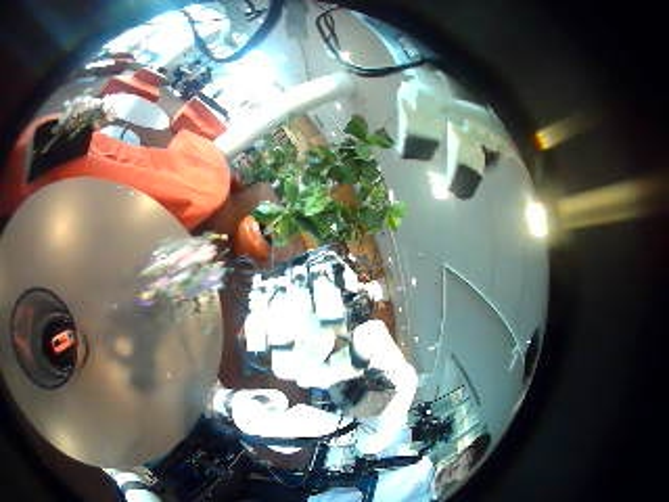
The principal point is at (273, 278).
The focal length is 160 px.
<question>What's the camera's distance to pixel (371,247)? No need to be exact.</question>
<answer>That's 5.8 meters.</answer>
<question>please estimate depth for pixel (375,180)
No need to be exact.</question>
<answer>1.2 meters, roughly.</answer>
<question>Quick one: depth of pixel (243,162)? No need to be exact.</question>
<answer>About 3.1 meters from the camera.</answer>
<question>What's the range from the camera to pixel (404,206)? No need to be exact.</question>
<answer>Close to 1.4 meters.</answer>
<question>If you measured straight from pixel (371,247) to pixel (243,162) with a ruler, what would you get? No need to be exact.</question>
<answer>Roughly 5.7 meters in a straight line.</answer>
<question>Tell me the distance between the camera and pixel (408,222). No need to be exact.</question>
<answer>Around 2.7 meters.</answer>
